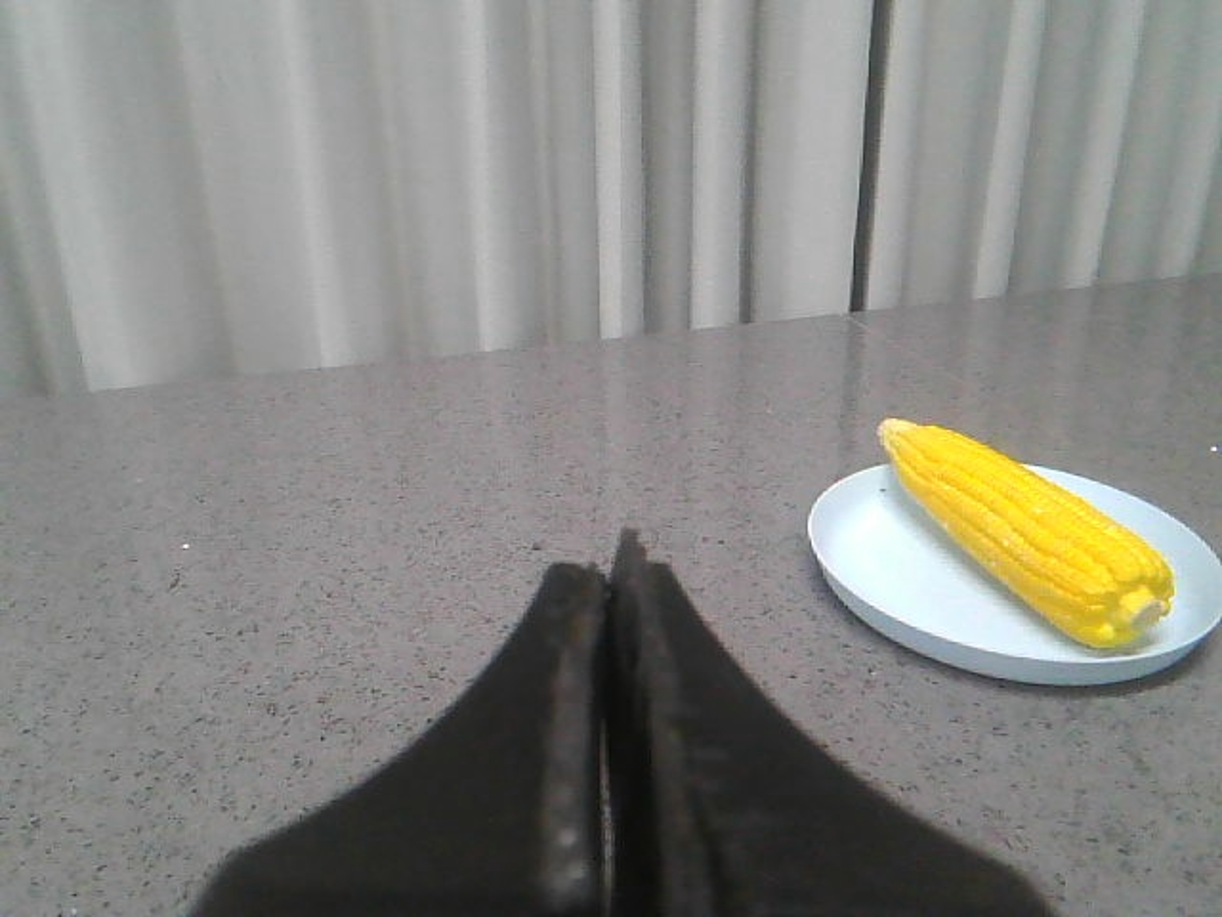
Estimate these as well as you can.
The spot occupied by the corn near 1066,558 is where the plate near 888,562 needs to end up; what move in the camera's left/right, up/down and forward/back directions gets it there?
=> Right 5.5 cm, then up 1.2 cm, then back 6.6 cm
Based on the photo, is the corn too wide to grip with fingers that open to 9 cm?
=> No
